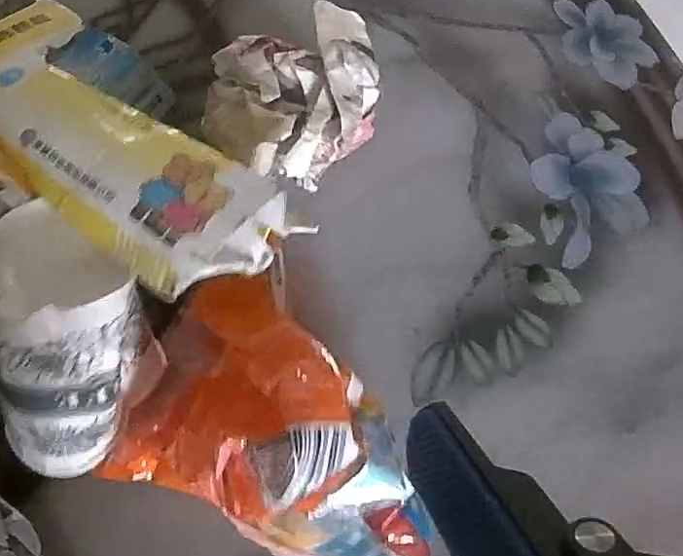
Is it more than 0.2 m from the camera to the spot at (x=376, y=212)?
yes
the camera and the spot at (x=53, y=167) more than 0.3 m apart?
no
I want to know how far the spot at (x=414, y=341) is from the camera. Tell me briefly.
I'd say 0.228 m.
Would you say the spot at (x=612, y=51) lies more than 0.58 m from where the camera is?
no
